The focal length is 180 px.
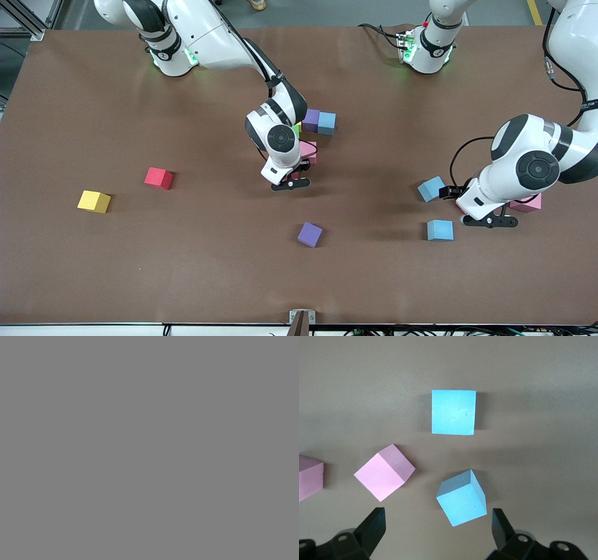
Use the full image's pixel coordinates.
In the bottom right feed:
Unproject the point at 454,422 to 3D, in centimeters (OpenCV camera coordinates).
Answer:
(0.6, -3.9, 25.3)

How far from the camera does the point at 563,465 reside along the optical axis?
312 millimetres

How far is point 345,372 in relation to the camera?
30.9 cm

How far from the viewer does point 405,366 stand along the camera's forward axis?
0.30 m

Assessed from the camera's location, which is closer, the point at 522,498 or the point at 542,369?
the point at 542,369

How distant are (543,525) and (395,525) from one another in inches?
11.81

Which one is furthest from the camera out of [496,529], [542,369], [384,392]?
[384,392]

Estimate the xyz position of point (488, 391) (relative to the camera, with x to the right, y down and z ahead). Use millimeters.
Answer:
(62, -95, 294)

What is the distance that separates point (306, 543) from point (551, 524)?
38.0 centimetres

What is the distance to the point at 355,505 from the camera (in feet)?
1.25

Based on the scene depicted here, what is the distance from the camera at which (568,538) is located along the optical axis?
34.9cm

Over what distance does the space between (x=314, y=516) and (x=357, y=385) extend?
0.31m

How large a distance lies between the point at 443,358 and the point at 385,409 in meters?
0.13

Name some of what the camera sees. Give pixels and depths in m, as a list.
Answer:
- tilted blue block (461, 498): 0.282 m

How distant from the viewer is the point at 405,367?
0.30 metres

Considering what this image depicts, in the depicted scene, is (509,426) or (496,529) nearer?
(496,529)

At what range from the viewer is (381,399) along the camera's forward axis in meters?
0.32

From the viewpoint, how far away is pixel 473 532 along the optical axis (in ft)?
1.21
